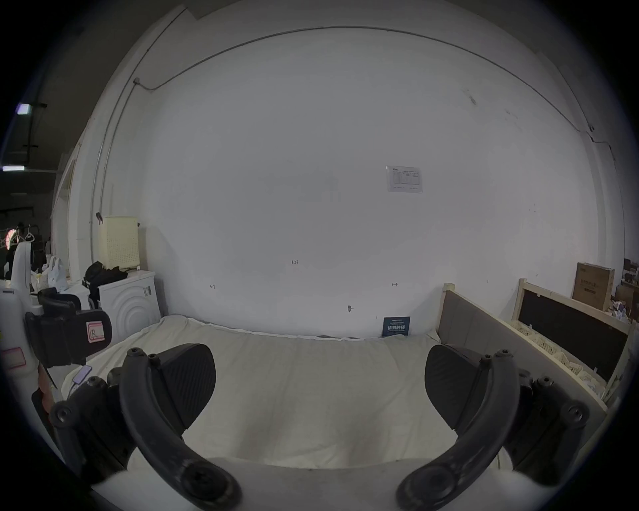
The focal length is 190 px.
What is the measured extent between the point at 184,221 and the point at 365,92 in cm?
162.3

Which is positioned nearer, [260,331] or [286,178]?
[286,178]

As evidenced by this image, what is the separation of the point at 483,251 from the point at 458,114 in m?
1.033

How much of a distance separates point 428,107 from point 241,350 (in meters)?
1.969

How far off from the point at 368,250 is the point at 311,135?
0.798 m

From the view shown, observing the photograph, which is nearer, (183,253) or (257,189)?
(257,189)

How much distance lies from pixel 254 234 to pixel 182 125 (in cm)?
127.1

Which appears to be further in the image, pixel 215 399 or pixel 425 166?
pixel 425 166

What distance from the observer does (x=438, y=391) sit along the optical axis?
0.064 metres

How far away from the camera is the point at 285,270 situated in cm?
114.6

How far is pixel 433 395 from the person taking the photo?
6.7cm

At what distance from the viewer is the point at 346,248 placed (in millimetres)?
1094

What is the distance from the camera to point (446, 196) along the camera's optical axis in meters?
0.989

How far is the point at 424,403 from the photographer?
1.605ft

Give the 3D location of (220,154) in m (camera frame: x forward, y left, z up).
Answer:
(1.107, 0.706, 0.719)

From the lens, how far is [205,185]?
1149 mm

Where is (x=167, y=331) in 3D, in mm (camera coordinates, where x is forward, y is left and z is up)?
(923, 1004, -500)

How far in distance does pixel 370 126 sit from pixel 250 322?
153.5 cm

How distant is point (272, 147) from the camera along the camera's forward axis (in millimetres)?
1067

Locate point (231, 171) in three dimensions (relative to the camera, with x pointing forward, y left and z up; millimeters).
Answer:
(1115, 598, 569)

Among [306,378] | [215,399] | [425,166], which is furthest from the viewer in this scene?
[425,166]

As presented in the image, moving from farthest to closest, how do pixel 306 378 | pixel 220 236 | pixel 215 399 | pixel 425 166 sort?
pixel 220 236 → pixel 425 166 → pixel 306 378 → pixel 215 399

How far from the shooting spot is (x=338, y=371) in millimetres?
762
